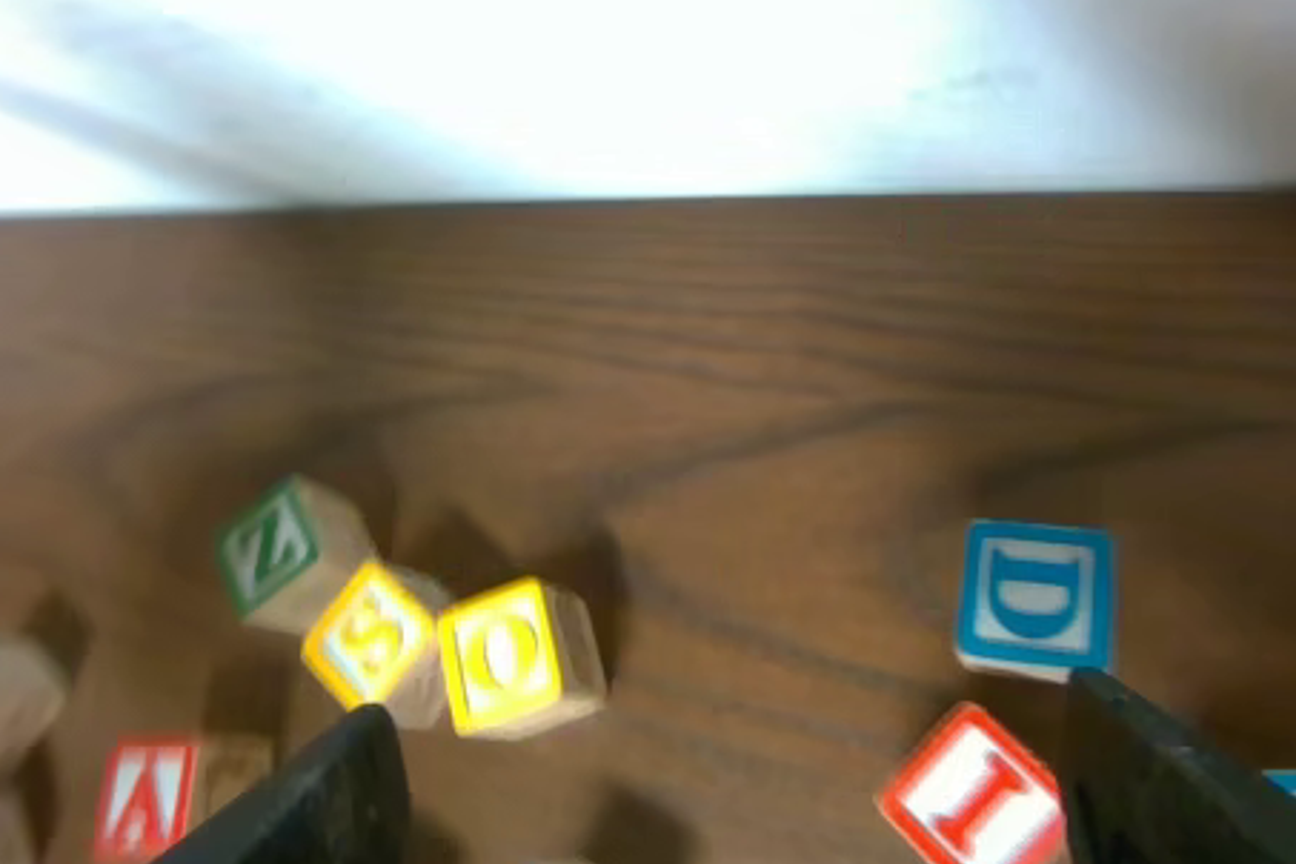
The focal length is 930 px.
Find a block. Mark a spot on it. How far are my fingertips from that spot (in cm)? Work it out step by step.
Where the fingertips would meet: pixel (701, 774), depth ~ 9.5 cm
Block: pixel (971, 805), depth ~ 18.7 cm
Forward = object depth - fingertip depth = 18.7 - 9.5 = 9.2 cm
Right of the fingertips ~ 5.4 cm
Down from the fingertips ~ 4.0 cm
Total distance = sqrt(forward**2 + right**2 + down**2) = sqrt(9.2**2 + 5.4**2 + 4.0**2) = 11.4 cm
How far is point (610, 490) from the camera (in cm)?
26.8
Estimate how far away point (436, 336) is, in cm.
30.6
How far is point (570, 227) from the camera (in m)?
0.305
